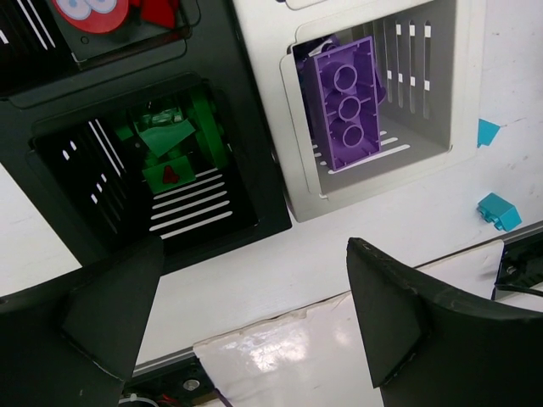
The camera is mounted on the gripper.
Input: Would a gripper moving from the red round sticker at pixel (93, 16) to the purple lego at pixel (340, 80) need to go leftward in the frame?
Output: no
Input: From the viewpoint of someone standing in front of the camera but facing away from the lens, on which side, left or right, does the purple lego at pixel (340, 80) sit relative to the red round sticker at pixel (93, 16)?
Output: right
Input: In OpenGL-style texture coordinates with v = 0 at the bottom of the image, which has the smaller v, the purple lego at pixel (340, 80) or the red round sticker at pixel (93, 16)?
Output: the purple lego
